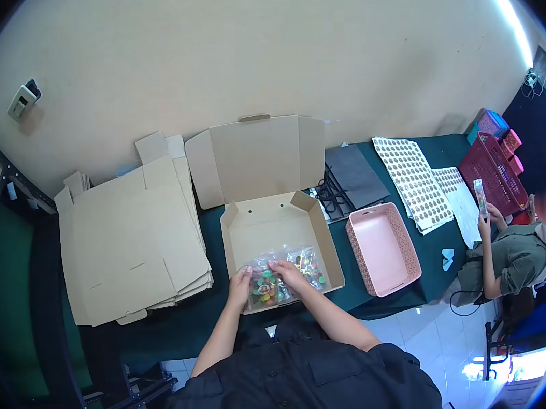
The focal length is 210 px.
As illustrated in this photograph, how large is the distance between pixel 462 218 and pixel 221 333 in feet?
4.04

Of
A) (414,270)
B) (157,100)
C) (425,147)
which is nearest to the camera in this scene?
(157,100)

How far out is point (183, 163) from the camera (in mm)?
575

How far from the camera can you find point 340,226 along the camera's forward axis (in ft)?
2.50

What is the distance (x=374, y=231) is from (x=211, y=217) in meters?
0.62

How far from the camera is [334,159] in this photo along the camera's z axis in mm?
878

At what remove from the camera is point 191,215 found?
19.36 inches

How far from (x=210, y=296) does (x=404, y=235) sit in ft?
2.46

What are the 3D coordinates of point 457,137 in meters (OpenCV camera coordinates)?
(1.573, -0.581, 1.191)

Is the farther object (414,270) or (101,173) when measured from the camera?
(414,270)

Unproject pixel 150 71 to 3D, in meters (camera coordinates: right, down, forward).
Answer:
(-0.370, -0.407, 0.456)

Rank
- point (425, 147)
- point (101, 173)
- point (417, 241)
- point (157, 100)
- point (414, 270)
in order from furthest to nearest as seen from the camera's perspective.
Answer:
point (425, 147) → point (417, 241) → point (414, 270) → point (101, 173) → point (157, 100)

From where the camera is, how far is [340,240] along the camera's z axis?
737mm

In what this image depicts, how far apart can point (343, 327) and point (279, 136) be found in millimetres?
613

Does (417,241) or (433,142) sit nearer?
(417,241)

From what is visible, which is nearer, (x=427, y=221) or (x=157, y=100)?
(x=157, y=100)

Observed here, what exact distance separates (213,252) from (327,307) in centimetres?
44.4

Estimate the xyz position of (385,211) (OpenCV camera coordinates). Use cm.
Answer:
(47.3, 2.9, 78.7)

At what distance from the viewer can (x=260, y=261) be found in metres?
0.55

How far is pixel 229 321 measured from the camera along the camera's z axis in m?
0.44

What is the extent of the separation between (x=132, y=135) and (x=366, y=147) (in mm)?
1007

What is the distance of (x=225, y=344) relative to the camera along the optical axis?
0.41 m

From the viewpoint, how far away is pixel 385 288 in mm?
606
